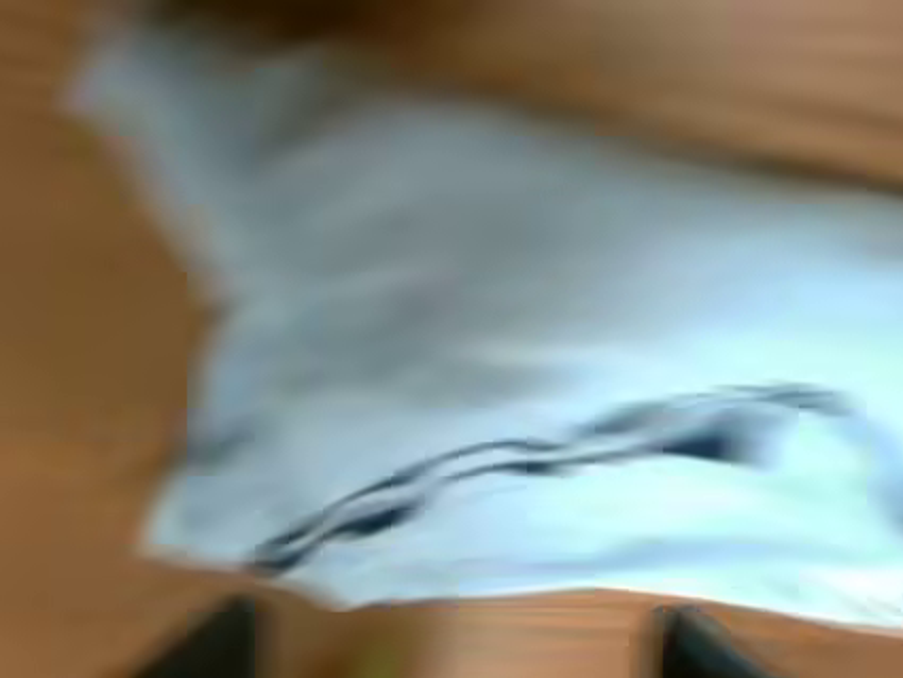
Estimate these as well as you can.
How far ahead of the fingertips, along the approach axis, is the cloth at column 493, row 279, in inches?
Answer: 4.1 inches along the approach axis.
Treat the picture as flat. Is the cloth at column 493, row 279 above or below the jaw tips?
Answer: In the picture, the cloth at column 493, row 279 is above the jaw tips.
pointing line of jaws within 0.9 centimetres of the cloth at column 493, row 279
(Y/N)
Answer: N
